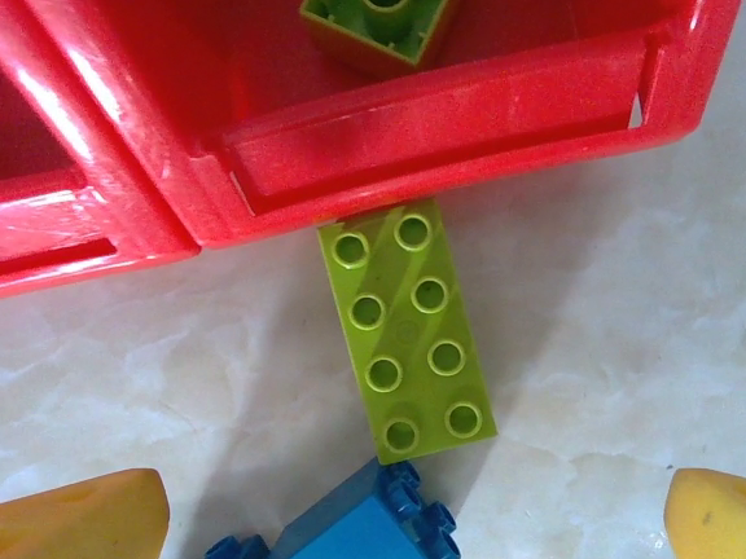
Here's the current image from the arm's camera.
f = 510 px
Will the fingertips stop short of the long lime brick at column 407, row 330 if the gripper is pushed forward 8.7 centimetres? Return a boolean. False
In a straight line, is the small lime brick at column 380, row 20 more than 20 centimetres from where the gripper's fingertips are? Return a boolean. False
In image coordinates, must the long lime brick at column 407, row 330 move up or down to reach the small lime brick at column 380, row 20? Up.
